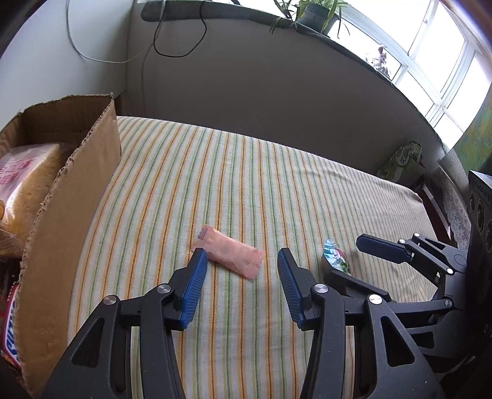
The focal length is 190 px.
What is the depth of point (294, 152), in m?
0.228
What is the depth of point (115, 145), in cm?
12.9
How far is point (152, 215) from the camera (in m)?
0.131
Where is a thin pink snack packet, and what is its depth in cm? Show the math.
Location: (238, 257)
Opposite edges: (197, 238), (260, 266)
Size in the image = √((260 - 197)² + (266 - 238)²) = 69 px
Physical size ≈ 4.8 cm
Distance from the camera = focal length × physical size / size in the image = 190 × 4.8 / 69 = 13.2 cm
